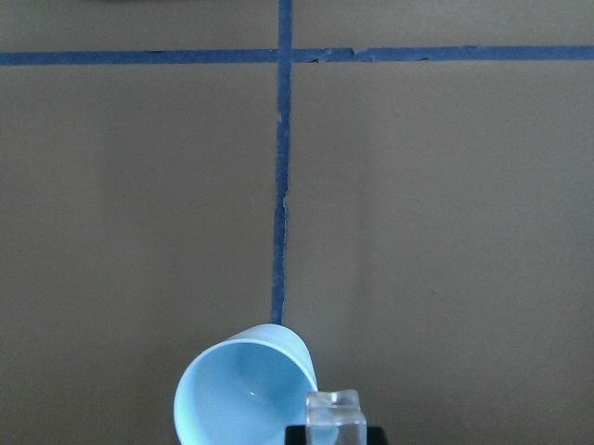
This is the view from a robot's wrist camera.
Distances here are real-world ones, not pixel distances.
the spot at pixel (25, 169) to the spot at pixel (110, 363) dist:
15.9 cm
the spot at pixel (384, 311) to the spot at pixel (496, 277) dist:
7.8 cm
the spot at pixel (215, 153) to the spot at pixel (377, 128) dist:
11.6 cm
depth to the spot at pixel (479, 322):
29.2 cm
distance camera to the spot at pixel (384, 311):
29.7 cm
